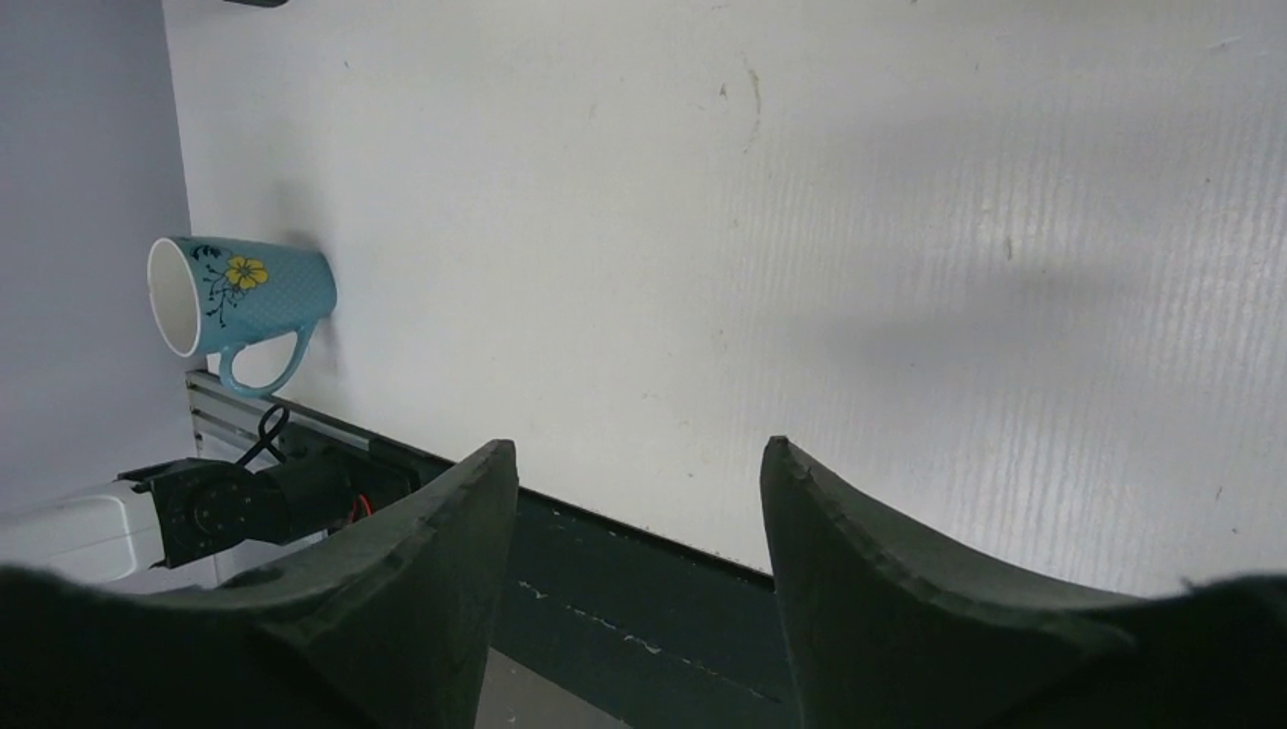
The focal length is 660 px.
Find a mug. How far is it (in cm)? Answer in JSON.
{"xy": [239, 292], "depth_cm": 44.6}
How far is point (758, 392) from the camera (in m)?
0.319
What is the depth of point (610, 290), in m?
0.359
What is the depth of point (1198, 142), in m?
0.210
